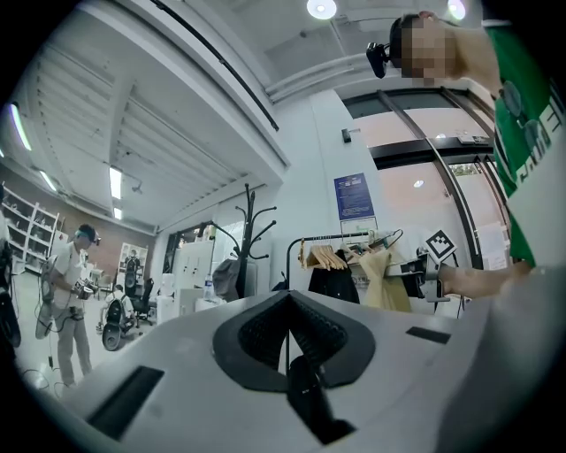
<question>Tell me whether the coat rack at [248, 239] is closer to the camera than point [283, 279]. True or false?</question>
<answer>True.</answer>
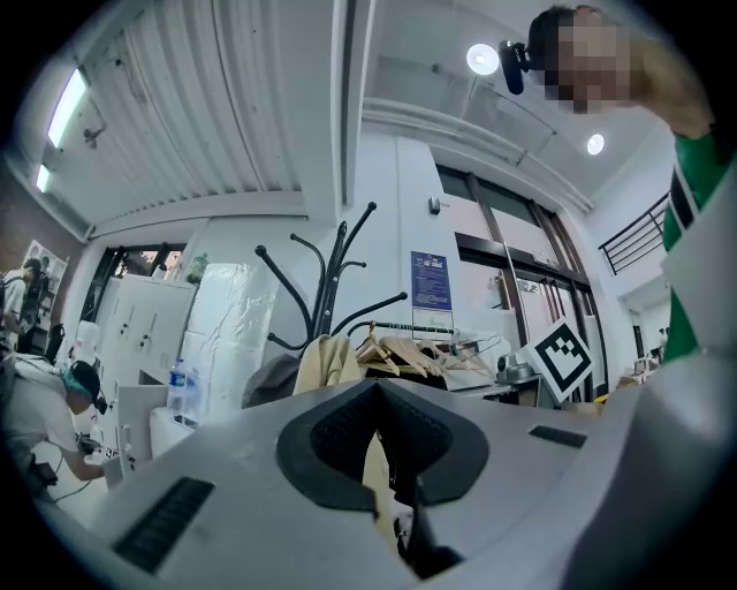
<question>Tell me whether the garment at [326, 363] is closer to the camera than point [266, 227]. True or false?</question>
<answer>True.</answer>
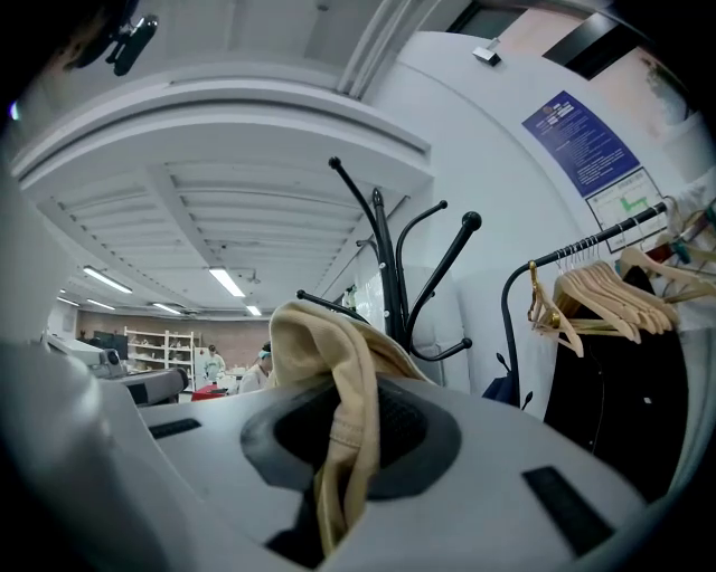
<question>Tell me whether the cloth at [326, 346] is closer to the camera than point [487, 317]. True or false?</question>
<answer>True.</answer>
